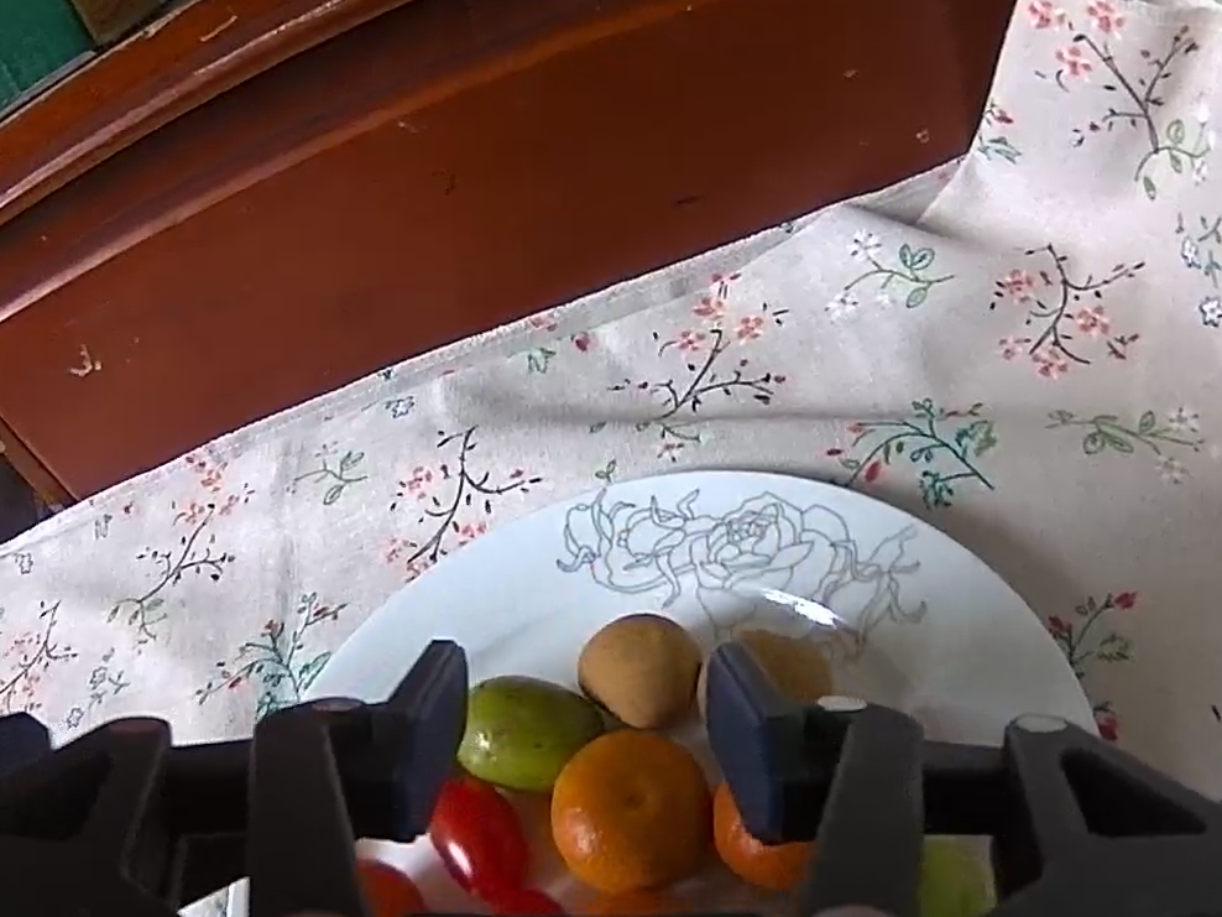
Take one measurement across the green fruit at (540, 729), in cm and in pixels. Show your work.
Real span ≈ 2.6 cm
Edges: (528, 793), (549, 682)
Span in the image = √((549 - 528)² + (793 - 682)²) = 113 px
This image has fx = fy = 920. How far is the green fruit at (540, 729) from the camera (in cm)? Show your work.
Depth = focal length · real span / span in the image = 920 · 2.6 / 113 = 21.2 cm
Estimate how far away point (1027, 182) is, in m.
0.27
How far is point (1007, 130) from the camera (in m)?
0.26
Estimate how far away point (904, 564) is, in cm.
20.5
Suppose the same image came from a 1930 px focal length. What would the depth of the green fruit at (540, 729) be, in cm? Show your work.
Depth = focal length · real span / span in the image = 1930 · 2.6 / 113 = 44.4 cm
